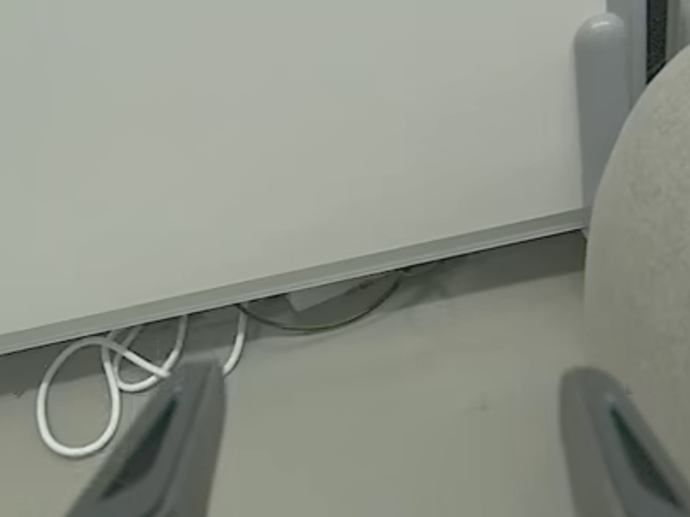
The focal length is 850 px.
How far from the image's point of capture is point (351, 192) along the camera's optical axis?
2.273 feet

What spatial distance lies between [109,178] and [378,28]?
9.33 inches

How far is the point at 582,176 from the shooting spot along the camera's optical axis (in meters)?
0.699

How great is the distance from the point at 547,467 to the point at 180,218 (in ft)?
1.154

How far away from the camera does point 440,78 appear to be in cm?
64.3

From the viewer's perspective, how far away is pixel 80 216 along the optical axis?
693mm

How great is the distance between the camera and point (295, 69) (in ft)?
2.081

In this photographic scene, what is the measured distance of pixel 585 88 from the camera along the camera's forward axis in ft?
2.136

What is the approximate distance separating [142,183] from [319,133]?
145mm

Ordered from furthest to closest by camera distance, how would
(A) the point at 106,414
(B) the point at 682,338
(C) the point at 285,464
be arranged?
(A) the point at 106,414
(C) the point at 285,464
(B) the point at 682,338

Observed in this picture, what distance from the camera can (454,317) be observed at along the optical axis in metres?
0.758

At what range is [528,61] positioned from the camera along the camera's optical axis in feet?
2.103

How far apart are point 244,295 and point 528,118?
0.284 metres

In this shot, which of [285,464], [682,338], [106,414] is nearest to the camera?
[682,338]

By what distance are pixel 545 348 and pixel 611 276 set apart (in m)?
0.352

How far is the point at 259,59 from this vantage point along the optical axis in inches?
24.74

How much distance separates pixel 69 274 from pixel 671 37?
1.696 ft

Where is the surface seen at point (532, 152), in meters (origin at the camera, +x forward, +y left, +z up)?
(0.683, -0.150, 0.085)

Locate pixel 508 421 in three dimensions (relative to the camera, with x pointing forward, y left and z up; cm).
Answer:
(64.3, -12.7, -12.7)

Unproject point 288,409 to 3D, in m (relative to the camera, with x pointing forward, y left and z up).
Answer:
(0.708, 0.048, -0.128)

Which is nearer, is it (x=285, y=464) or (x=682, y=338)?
(x=682, y=338)

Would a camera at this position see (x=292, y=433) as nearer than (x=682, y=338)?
No
